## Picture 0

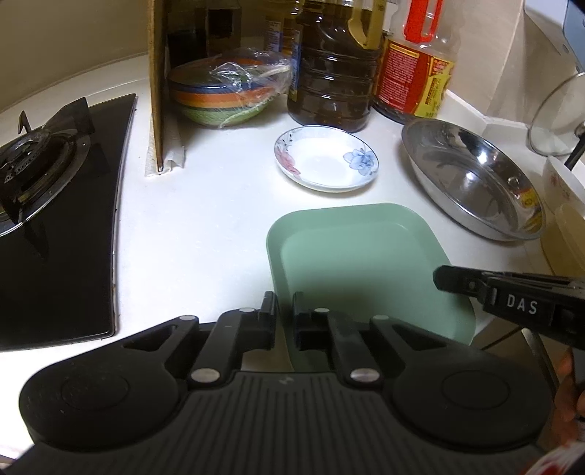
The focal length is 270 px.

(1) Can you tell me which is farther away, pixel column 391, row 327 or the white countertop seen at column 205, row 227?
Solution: white countertop seen at column 205, row 227
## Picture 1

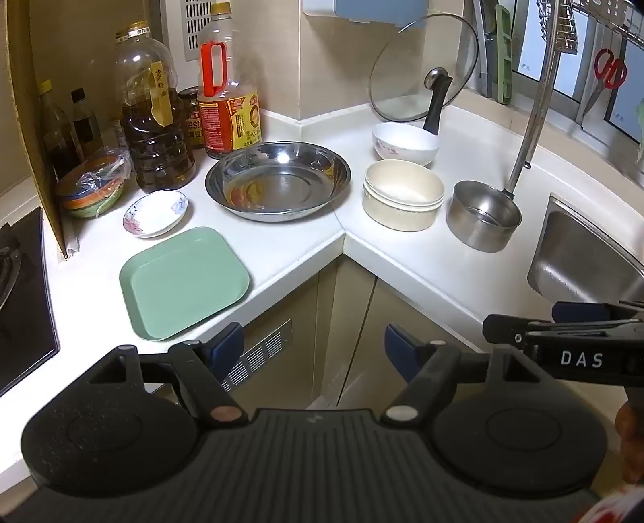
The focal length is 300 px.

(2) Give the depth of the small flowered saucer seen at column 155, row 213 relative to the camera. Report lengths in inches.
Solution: 16.0
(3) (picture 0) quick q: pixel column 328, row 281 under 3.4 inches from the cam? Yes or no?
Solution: no
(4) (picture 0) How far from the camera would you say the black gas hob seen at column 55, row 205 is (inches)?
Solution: 8.2
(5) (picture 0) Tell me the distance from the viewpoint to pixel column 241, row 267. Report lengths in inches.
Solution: 7.4
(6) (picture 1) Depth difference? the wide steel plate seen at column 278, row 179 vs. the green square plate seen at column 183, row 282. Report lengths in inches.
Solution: 5.9
